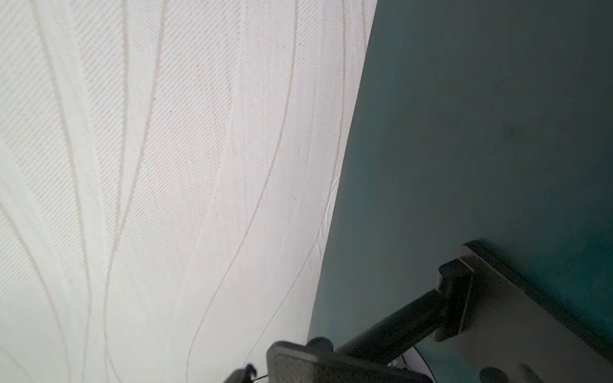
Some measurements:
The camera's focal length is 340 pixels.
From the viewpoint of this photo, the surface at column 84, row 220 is 0.326 m away.
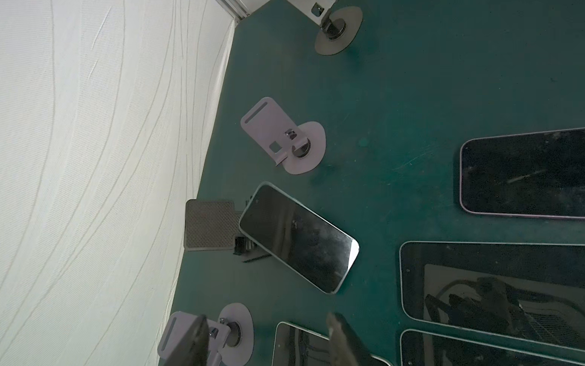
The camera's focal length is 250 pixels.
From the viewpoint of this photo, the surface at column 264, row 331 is 0.361 m away.
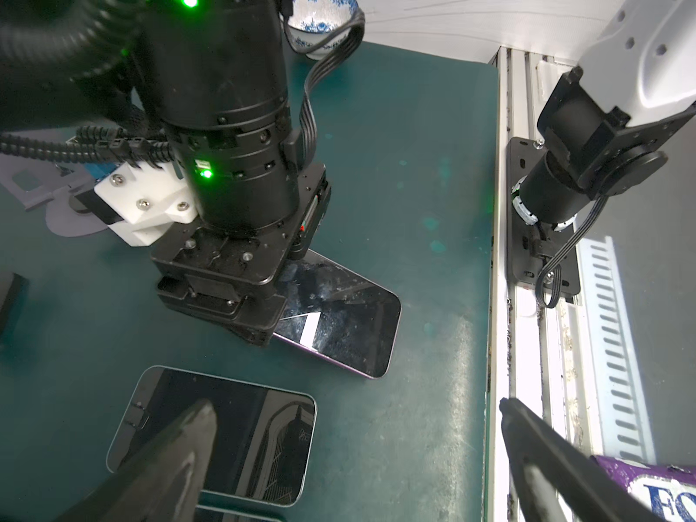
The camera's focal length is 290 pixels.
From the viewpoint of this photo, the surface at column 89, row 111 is 0.098 m away.
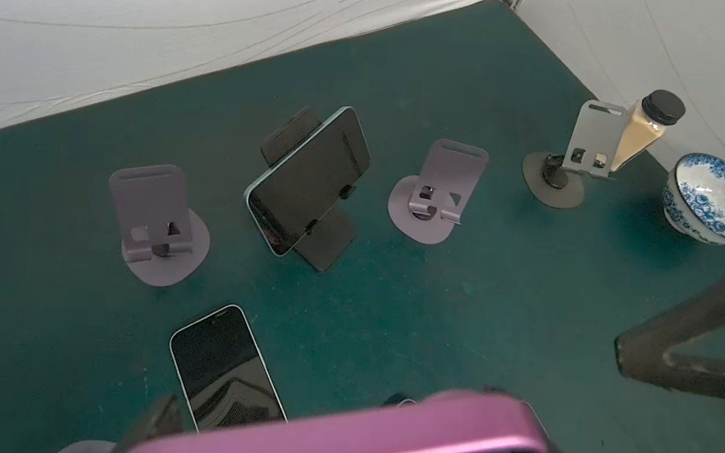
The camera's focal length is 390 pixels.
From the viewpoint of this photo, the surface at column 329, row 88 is 0.539 m away.
